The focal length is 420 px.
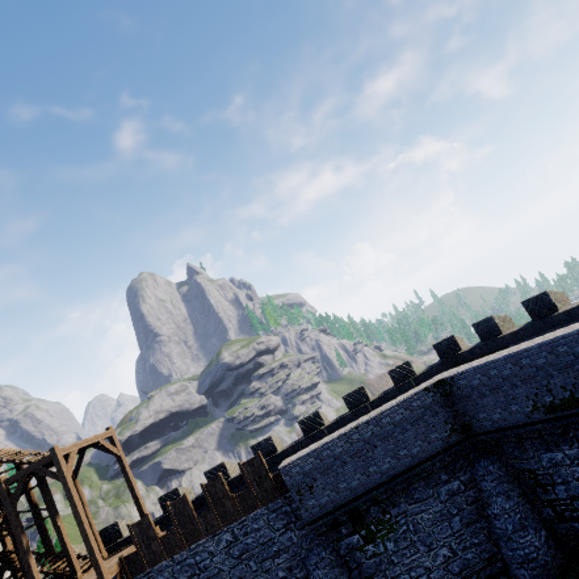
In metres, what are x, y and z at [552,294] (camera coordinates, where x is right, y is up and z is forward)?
(11.67, -0.16, 17.31)

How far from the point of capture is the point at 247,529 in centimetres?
2008

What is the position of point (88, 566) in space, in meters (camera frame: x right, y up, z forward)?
(-10.68, -15.00, 25.54)

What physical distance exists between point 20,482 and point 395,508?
56.6ft

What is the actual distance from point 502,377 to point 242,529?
13436 millimetres

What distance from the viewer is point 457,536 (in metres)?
17.9

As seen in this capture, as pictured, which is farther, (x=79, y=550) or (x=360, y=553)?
(x=79, y=550)

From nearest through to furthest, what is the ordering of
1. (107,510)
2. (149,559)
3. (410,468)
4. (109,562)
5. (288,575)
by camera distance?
1. (410,468)
2. (288,575)
3. (149,559)
4. (109,562)
5. (107,510)

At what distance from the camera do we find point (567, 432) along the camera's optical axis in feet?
47.9

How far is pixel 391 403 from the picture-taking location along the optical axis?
1867 centimetres

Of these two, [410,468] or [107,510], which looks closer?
[410,468]

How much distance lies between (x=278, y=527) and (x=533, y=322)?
14742 millimetres

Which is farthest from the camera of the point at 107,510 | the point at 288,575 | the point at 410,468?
the point at 107,510

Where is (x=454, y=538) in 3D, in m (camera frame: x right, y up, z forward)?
(7.22, -10.55, 17.91)

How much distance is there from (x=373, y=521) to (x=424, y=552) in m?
2.43

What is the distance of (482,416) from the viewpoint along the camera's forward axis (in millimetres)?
16785

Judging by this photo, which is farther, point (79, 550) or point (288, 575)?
point (79, 550)

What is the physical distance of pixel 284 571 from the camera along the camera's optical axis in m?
19.5

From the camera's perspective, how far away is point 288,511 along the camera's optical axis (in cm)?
1971

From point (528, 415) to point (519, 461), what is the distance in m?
2.72

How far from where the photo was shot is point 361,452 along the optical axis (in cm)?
1864

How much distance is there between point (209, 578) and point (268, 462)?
18.1ft

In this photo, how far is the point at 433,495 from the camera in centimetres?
1823
